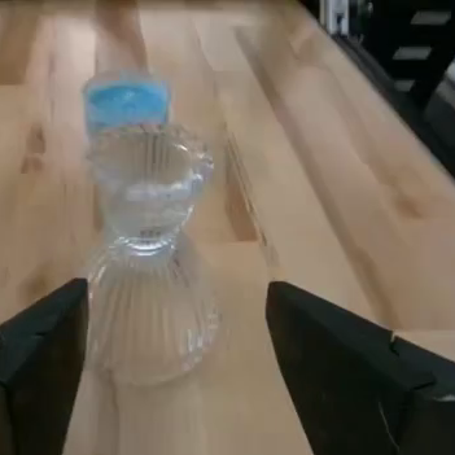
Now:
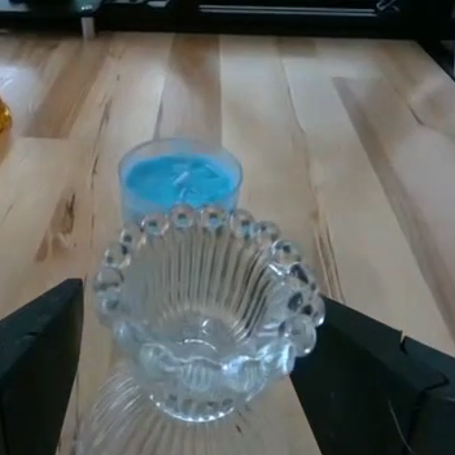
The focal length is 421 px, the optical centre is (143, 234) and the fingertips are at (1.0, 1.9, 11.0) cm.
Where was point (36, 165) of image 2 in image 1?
[1, 106]
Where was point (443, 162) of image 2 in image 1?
[314, 88]
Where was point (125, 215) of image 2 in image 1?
[91, 128]
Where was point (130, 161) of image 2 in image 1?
[88, 87]
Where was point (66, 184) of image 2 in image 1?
[32, 119]
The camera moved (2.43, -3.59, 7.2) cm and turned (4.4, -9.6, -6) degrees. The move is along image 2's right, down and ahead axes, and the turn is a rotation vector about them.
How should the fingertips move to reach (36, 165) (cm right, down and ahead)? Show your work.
Same point in image 1: (1, 106)
Lens distortion: small
With the camera's turn undone = (1, 106) rotated by (-4.4, 9.6, 6) degrees = (89, 135)
Shift in x = 89 - 36 = 53 px
Pixels from centre = 89 - 143 = -54 px
Depth = (focal length · move right - pixels from centre · move ahead) / shift = (421 · 2.43 - (-54) · 7.2) / 53 = (1023.03 - (-388.8)) / 53 = 1411.83 / 53 = 26.6 cm
Right of the camera = (x - centre x) · depth / focal length = (36 - 143) · 26.6 / 421 = -6.8 cm
Down from the camera = (y - centre y) · depth / focal length = (165 - 234) · 26.6 / 421 = -4.4 cm
Offset = (right, down, depth) - fingertips = (-6.8, -4.4, 26.6) - (1.0, 1.9, 11.0) = (-7.8, -6.3, 15.6) cm
Between the fingers? no
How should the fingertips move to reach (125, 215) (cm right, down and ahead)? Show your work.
Same point in image 1: (91, 128)
Lens distortion: small
With the camera's turn undone = (91, 128) rotated by (-4.4, 9.6, 6) degrees = (171, 161)
Shift in y = 161 - 215 = -54 px
Pixels from centre = 161 - 234 = -73 px
Depth = (focal length · move down - pixels from centre · move ahead) / shift = (421 · (-3.59) - (-73) · 7.2) / (-54) = (-1511.39 - (-525.6)) / (-54) = -985.79 / (-54) = 18.3 cm
Right of the camera = (x - centre x) · depth / focal length = (125 - 143) · 18.3 / 421 = -0.8 cm
Down from the camera = (y - centre y) · depth / focal length = (215 - 234) · 18.3 / 421 = -0.8 cm
Offset = (right, down, depth) - fingertips = (-0.8, -0.8, 18.3) - (1.0, 1.9, 11.0) = (-1.8, -2.7, 7.3) cm
Between the fingers? no
